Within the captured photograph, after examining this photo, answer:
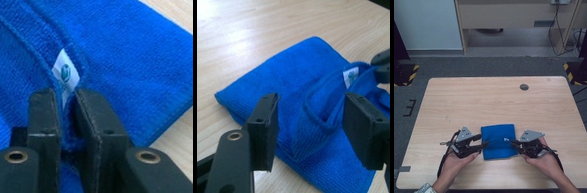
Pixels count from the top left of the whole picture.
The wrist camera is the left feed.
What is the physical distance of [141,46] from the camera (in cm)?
15.5

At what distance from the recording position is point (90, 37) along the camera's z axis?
0.163m

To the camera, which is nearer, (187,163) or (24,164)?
(24,164)

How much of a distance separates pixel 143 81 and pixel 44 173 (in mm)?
80

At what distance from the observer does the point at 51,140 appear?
0.072 metres

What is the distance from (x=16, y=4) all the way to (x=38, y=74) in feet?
0.170

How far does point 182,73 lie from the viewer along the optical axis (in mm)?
139

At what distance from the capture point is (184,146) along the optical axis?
0.161m

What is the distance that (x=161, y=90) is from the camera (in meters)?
0.134

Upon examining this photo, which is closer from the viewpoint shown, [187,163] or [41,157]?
[41,157]

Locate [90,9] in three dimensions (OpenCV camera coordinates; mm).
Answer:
(-4, -53, 174)

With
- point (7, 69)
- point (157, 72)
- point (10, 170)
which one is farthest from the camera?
point (157, 72)

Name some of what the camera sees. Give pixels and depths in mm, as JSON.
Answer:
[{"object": "cloth", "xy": [143, 47], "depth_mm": 154}, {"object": "small white label", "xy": [64, 72], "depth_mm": 111}]

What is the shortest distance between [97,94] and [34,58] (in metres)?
0.026

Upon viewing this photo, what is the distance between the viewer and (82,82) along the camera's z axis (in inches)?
4.16

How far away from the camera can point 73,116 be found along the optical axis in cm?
9.5

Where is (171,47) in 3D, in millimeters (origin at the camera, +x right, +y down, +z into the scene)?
(36, -25, 151)

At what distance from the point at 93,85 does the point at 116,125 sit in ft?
0.199
